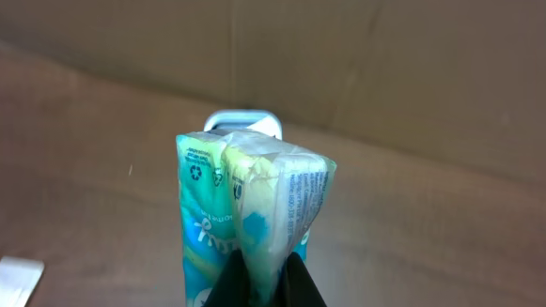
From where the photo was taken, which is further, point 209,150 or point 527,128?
point 527,128

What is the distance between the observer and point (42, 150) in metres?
0.40

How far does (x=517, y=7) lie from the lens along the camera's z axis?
0.823ft

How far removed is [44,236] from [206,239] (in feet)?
1.17

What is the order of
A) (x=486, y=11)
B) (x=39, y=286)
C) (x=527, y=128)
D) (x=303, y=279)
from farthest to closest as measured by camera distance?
(x=527, y=128), (x=39, y=286), (x=486, y=11), (x=303, y=279)

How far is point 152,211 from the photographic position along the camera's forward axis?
37.7 centimetres

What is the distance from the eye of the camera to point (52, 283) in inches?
13.01

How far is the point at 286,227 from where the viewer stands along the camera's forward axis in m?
0.08

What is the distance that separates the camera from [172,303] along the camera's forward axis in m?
0.33

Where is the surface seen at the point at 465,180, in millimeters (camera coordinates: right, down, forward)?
(280, 39, 437)

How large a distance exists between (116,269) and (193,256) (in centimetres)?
29.6

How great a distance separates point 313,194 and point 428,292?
357 millimetres

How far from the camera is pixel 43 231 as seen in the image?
0.35 meters

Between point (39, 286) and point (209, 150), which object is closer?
point (209, 150)

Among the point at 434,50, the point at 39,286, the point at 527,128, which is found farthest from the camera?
the point at 527,128

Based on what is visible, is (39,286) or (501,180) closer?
(39,286)

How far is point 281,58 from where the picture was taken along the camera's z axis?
1.184 ft

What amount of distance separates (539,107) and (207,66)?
1.282 feet

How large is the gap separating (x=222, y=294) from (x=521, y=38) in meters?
0.34

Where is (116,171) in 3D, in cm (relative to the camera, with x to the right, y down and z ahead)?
(-20.5, 2.3, 39.9)

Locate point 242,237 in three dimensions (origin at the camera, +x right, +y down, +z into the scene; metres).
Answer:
(-0.008, 0.022, 0.081)

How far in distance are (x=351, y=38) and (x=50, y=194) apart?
0.40 meters

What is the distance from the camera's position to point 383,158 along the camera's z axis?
443mm
